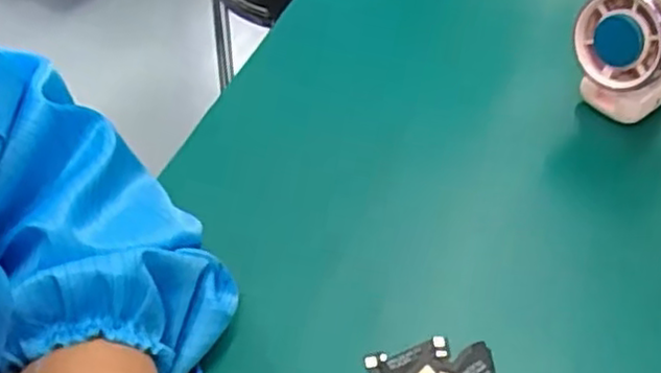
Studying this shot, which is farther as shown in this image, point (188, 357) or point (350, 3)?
point (350, 3)

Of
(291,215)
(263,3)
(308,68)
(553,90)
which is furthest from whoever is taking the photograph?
(263,3)

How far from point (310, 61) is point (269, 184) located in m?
0.124

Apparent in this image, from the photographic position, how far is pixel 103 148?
1.061 ft

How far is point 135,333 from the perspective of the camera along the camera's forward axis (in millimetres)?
288

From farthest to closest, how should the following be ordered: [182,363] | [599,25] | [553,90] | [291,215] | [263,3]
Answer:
[263,3] → [291,215] → [553,90] → [599,25] → [182,363]

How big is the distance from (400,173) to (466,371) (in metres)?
0.308

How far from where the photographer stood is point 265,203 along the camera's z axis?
2.210ft

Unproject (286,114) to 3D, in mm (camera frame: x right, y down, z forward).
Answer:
(-38, -63, 638)

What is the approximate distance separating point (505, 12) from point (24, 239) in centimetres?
43.9

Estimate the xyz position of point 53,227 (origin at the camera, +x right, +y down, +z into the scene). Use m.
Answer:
(-0.106, 0.016, 0.283)

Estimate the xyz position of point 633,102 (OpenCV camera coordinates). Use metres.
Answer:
(0.184, -0.051, 0.439)

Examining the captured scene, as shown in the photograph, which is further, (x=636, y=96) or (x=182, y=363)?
(x=636, y=96)

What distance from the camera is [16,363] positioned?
274 mm

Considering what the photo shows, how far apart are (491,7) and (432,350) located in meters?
0.348

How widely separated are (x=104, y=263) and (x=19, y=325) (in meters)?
0.037

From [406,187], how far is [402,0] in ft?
0.530

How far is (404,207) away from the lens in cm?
64.6

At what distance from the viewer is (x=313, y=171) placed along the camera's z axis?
64.3cm

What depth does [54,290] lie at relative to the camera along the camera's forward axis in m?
0.274

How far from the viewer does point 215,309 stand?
1.089ft

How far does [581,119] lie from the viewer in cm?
47.3

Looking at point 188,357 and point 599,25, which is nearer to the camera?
point 188,357
